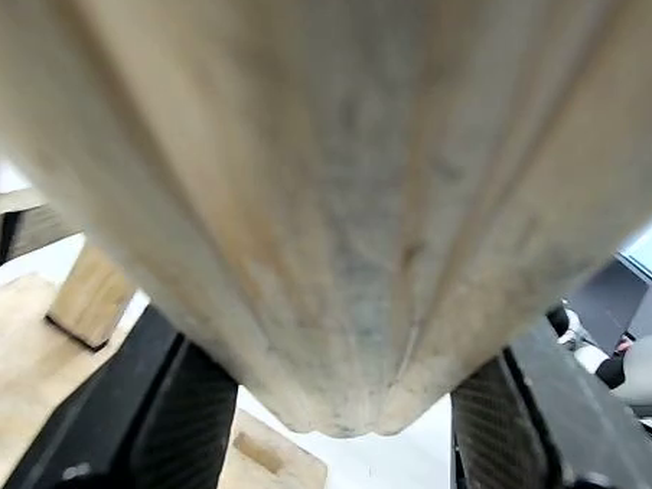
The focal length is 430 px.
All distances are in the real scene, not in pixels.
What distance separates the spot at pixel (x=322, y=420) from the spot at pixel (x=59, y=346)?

10.0 inches

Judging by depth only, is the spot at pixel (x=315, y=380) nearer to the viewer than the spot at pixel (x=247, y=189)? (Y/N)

N

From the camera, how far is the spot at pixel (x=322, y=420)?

3.5 inches

